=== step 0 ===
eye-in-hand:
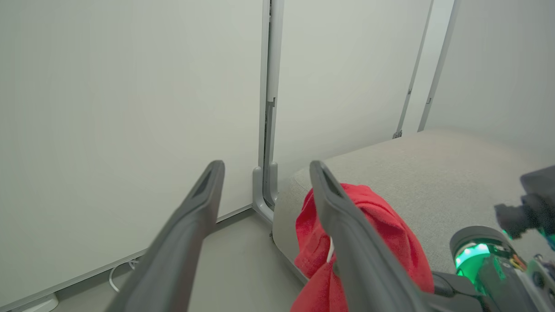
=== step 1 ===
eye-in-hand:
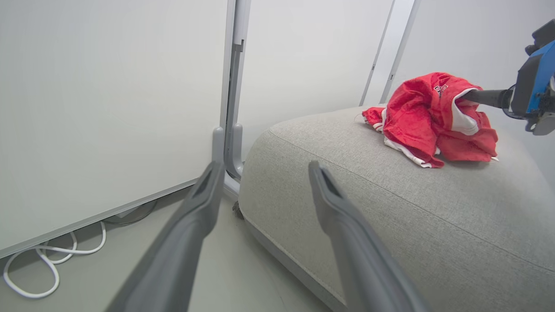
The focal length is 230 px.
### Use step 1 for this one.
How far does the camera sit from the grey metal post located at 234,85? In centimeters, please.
66.3

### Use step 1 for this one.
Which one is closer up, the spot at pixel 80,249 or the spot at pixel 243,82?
spot at pixel 80,249

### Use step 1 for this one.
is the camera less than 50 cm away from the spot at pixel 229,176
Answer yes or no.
no

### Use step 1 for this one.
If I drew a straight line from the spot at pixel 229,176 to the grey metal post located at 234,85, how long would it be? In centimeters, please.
29.2

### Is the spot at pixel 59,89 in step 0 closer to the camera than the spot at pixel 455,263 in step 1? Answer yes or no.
no

